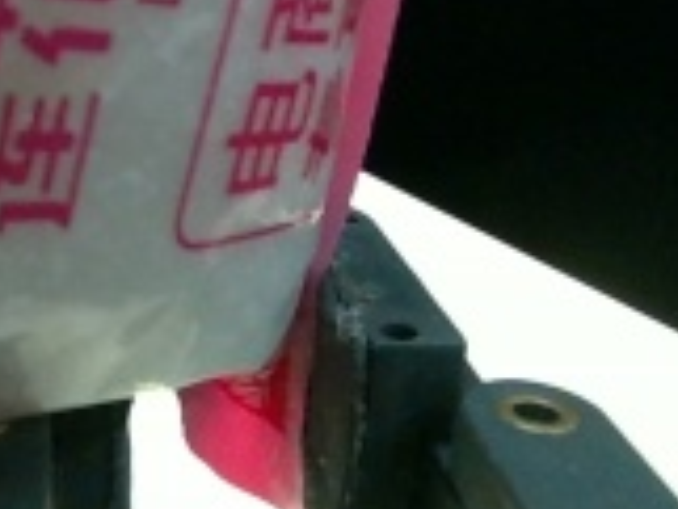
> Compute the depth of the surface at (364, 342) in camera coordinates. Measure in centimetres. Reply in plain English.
Approximately 7.8 cm.
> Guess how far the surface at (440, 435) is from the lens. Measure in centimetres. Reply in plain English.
Somewhere near 8.1 cm.
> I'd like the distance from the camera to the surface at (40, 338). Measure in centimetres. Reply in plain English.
Around 6.7 cm.
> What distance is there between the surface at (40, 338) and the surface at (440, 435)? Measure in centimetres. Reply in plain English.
3.5 cm or so.
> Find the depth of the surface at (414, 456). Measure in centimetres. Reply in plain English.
Close to 8.1 cm.
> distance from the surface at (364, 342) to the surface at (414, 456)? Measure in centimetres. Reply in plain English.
~1.1 cm
